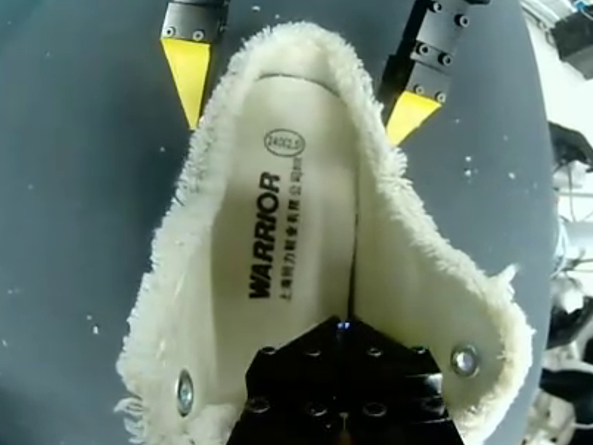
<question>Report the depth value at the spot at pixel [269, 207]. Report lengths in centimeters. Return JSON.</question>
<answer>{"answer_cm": 12.6}</answer>
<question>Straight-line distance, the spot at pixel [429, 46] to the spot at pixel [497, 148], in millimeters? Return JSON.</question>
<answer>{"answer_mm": 124}</answer>
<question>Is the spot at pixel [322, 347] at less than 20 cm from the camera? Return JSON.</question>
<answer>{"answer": true}</answer>
